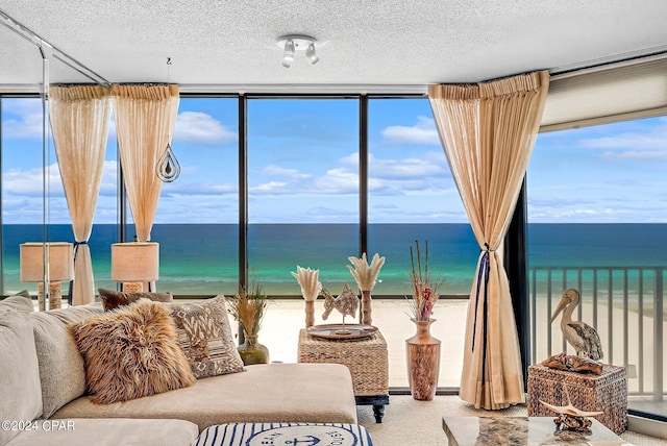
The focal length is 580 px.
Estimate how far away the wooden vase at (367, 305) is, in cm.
473.4
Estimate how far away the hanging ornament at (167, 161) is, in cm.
480.5
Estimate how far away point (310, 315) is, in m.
4.71
